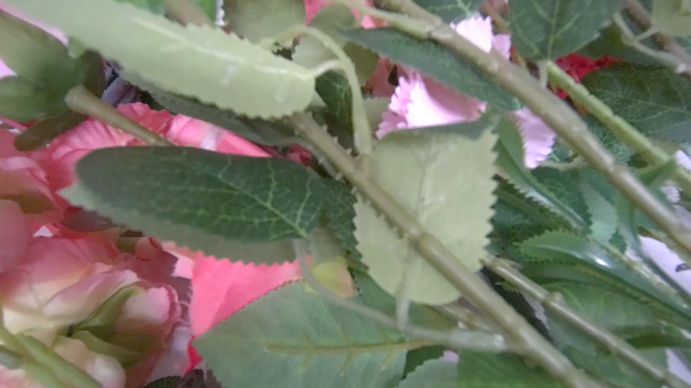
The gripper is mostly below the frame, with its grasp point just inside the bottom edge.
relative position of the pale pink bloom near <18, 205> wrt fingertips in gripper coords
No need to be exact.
The move that takes the tool tip to the pale pink bloom near <18, 205>, in its own frame, is 4 inches to the left, 2 inches up and 1 inch forward.

